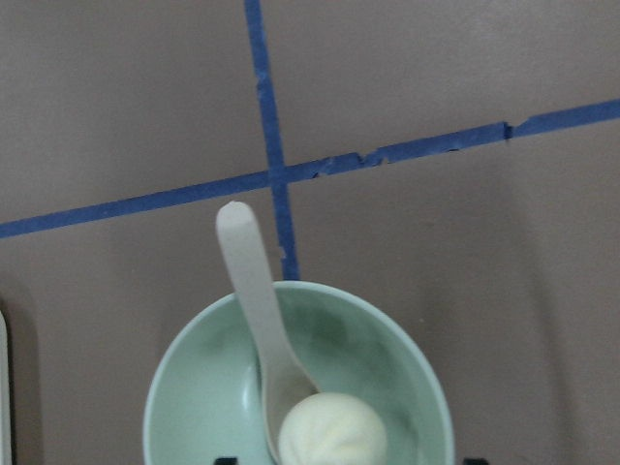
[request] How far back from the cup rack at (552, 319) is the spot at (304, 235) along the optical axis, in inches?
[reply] not in the image
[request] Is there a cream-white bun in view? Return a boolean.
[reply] true
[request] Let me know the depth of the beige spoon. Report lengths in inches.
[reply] roughly 7.8 inches
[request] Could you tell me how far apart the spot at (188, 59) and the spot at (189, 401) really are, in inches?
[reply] roughly 7.8 inches
